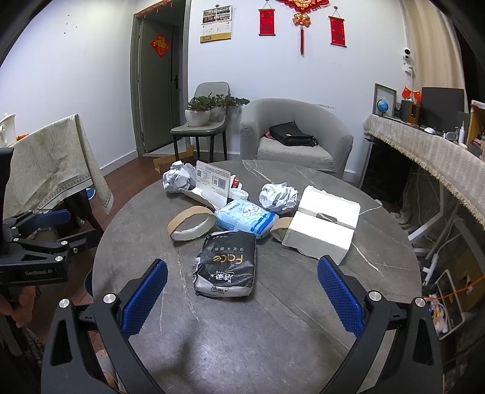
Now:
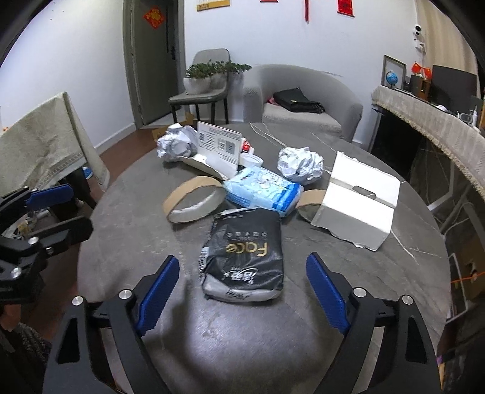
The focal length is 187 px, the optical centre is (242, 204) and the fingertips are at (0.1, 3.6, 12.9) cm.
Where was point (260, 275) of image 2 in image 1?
[236, 276]
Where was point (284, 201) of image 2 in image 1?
[260, 226]
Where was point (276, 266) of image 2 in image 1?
[248, 271]
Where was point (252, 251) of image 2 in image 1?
[232, 260]
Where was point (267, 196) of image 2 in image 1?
[247, 222]
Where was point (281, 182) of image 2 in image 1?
[260, 212]
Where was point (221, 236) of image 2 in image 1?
[210, 250]
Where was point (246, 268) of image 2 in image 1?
[226, 271]
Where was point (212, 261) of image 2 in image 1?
[202, 266]
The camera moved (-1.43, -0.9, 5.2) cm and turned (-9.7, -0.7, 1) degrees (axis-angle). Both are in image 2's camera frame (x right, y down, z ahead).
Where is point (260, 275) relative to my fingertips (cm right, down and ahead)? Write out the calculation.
Match in image 1: (236, 276)
Lens distortion: small
With the camera's turn undone = (236, 276) rotated by (9.7, 0.7, -1) degrees = (239, 242)
Disparity in y = 242 - 275 = -33 px
Pixels from centre = 242 - 204 = 38 px
Depth = (focal length * move down - pixels from centre * move ahead) / disparity = (187 * (-0.9) - 38 * 5.2) / (-33) = (-168.3 - 197.6) / (-33) = -365.9 / (-33) = 11.1 cm
Right of the camera ~ 1.1 cm
Down from the camera ~ 4.4 cm
From the fingertips = (right, down, depth) - fingertips = (1.1, 4.4, 11.1) - (0.1, 3.6, 12.9) = (1.0, 0.8, -1.8) cm
If I closed now, would that point be between the fingertips? yes
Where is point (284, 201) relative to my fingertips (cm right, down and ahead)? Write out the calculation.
Match in image 1: (260, 226)
Lens distortion: small
With the camera's turn undone = (260, 226) rotated by (9.7, 0.7, -1) degrees = (262, 194)
Disparity in x = 262 - 284 = -22 px
Pixels from centre = 262 - 242 = 20 px
Depth = (focal length * move right - pixels from centre * move ahead) / disparity = (187 * (-1.43) - 20 * 5.2) / (-22) = (-267.41 - 104) / (-22) = -371.41 / (-22) = 16.9 cm
Right of the camera = (x - centre x) * depth / focal length = (284 - 242) * 16.9 / 187 = 3.8 cm
Down from the camera = (y - centre y) * depth / focal length = (201 - 204) * 16.9 / 187 = -0.3 cm
From the fingertips = (right, down, depth) - fingertips = (3.8, -0.3, 16.9) - (0.1, 3.6, 12.9) = (3.7, -3.9, 4.0) cm
If I closed now, would that point be between the fingertips? no
